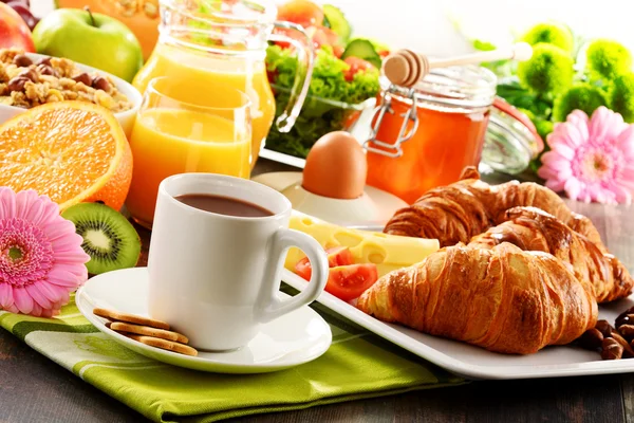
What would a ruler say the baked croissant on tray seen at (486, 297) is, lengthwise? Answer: 13.8 cm
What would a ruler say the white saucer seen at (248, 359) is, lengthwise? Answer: 14.3 cm
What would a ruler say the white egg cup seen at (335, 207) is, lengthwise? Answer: 11.8 cm
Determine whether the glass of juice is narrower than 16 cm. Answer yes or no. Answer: yes
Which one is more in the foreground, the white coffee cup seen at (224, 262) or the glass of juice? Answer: the white coffee cup
